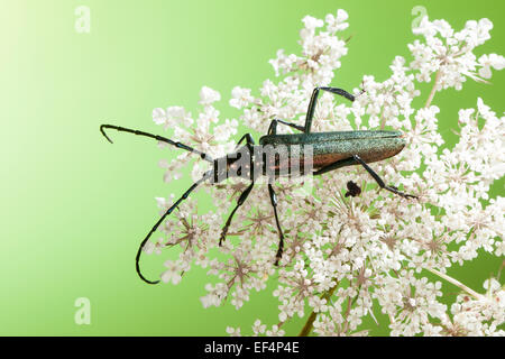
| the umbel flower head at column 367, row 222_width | 2.1 inches |
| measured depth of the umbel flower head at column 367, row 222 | 3.9 inches |
